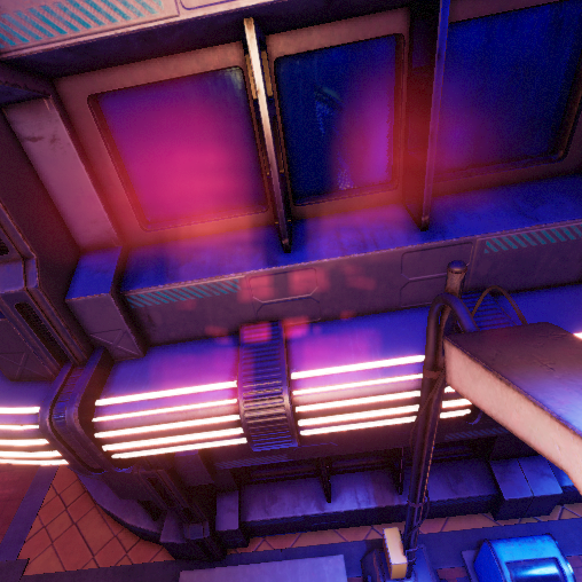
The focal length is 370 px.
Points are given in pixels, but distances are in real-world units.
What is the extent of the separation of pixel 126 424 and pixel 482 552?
5.15 metres

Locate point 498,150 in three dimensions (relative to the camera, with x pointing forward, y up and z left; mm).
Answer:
(3385, 1228, -1831)

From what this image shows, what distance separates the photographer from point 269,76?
8.91 ft

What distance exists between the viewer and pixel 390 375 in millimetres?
2864

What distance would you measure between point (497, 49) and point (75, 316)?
3.98m

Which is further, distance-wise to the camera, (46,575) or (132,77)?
(46,575)

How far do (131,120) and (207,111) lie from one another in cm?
63

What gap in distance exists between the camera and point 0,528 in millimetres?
6860

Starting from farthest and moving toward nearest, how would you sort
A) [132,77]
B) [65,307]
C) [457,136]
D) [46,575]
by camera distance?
[46,575] > [457,136] > [65,307] > [132,77]

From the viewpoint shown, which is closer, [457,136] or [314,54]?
[314,54]

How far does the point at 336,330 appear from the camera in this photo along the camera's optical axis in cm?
333

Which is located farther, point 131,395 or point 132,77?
point 131,395

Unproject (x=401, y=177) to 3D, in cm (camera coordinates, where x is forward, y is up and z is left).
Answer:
(327, 98, -95)

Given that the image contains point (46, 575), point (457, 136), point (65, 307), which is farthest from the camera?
point (46, 575)

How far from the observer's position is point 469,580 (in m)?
5.36

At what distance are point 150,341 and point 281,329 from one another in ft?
4.20

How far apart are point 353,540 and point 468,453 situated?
7.88 feet

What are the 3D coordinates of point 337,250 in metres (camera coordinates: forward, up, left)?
(3.13, 0.33, -0.38)

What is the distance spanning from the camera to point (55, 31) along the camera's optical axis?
2.10 meters

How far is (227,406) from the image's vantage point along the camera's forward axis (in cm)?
287

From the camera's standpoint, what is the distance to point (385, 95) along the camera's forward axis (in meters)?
3.07

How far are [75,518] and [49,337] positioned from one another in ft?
19.8

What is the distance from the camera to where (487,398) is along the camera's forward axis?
1224 millimetres
